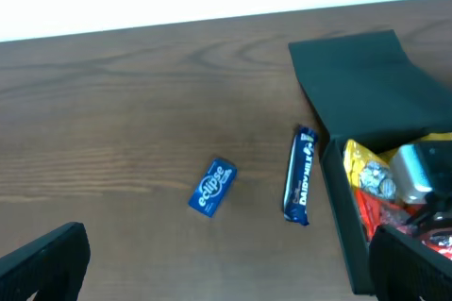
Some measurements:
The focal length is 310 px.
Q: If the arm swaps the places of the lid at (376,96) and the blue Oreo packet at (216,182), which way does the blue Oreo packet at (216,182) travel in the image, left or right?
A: right
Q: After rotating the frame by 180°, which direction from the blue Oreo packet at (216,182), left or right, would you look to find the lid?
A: left
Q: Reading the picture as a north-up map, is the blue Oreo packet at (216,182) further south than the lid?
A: yes
